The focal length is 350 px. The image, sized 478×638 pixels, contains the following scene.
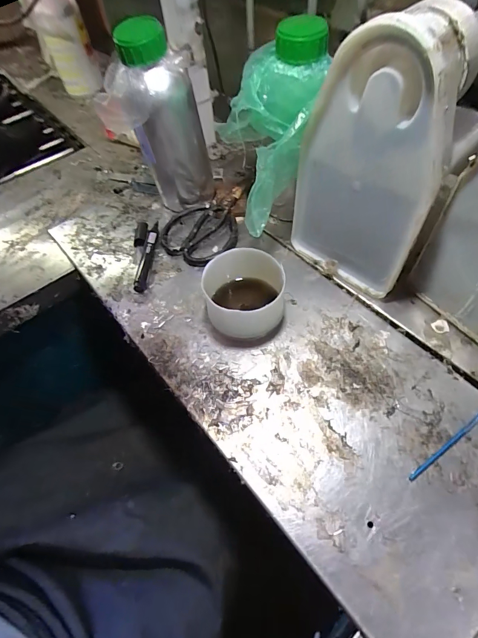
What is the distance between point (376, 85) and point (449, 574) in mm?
401

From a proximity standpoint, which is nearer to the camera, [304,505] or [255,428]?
[304,505]

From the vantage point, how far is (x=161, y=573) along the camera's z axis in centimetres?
42.5

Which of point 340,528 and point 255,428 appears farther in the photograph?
point 255,428

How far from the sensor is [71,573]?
0.411 m

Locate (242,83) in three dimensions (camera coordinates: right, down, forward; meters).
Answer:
(0.004, -0.262, 0.393)

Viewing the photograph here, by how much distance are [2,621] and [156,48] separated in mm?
601

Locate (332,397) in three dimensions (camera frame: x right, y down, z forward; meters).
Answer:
(0.096, 0.081, 0.364)

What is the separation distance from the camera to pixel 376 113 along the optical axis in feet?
1.013

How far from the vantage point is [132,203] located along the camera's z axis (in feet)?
1.880

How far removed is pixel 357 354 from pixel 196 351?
180 millimetres

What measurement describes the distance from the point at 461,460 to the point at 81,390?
0.618m

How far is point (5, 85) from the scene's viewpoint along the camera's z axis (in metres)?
0.985

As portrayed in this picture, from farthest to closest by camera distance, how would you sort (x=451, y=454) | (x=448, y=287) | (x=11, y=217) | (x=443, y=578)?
(x=11, y=217) > (x=448, y=287) > (x=451, y=454) > (x=443, y=578)

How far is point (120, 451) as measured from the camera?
549 millimetres

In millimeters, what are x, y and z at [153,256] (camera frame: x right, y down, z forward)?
(-119, -88, 495)

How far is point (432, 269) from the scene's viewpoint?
402 millimetres

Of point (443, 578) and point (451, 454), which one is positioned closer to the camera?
point (443, 578)

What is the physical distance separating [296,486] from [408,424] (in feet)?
0.413

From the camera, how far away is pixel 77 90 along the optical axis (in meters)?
0.813

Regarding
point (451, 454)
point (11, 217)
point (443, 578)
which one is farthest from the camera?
point (11, 217)

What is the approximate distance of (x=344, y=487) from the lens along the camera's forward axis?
31.8 cm

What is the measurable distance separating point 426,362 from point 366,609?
0.757 ft
